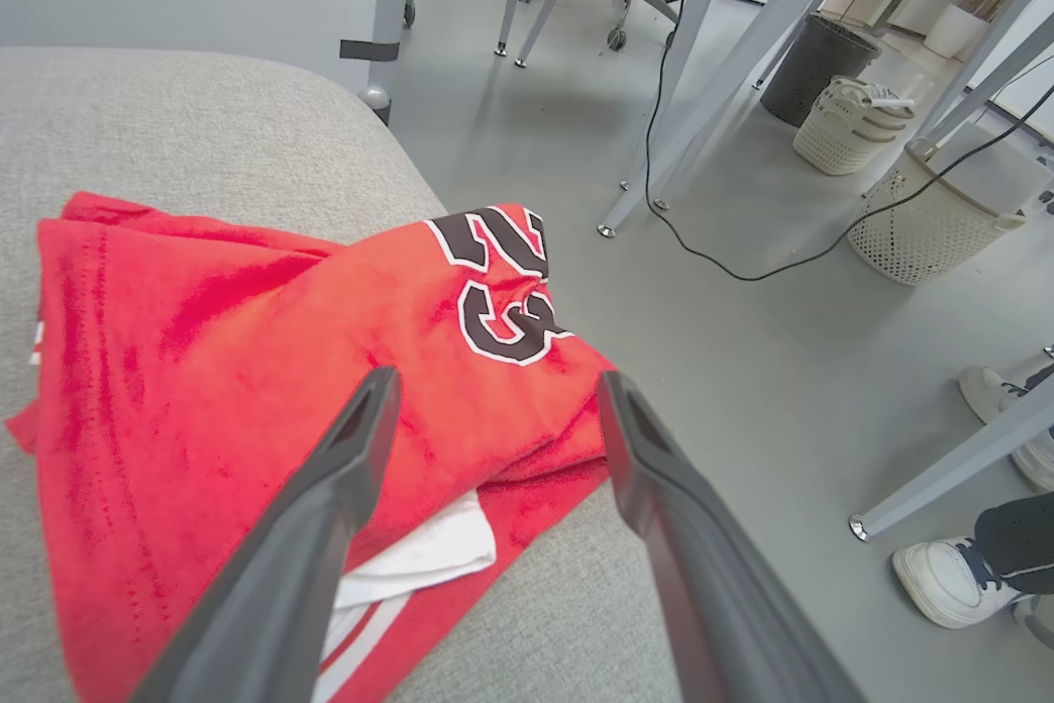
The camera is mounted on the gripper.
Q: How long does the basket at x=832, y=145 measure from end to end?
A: My estimate is 9.8 in.
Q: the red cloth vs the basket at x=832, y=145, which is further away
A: The basket is more distant.
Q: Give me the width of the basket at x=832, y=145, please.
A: It's about 6.6 in across.
